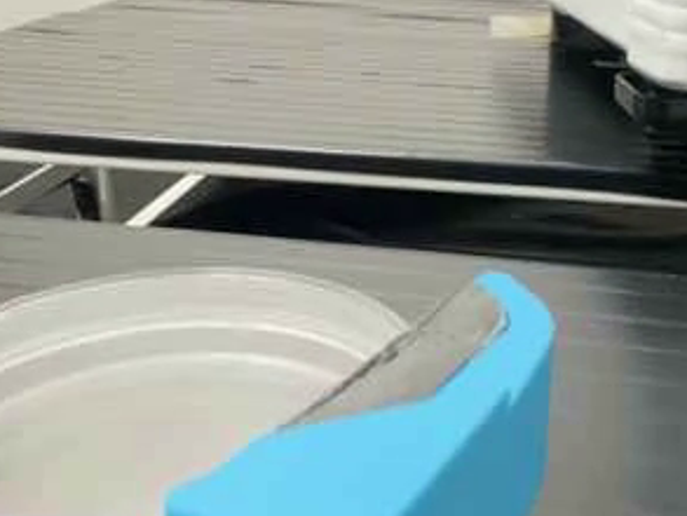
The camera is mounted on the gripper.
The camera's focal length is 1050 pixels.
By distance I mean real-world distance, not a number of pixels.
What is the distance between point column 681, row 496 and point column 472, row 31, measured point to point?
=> The distance is about 52 centimetres.
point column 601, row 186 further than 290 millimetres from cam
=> Yes.
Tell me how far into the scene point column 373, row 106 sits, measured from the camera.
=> Close to 47 centimetres.
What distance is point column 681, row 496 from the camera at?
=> About 18 centimetres.
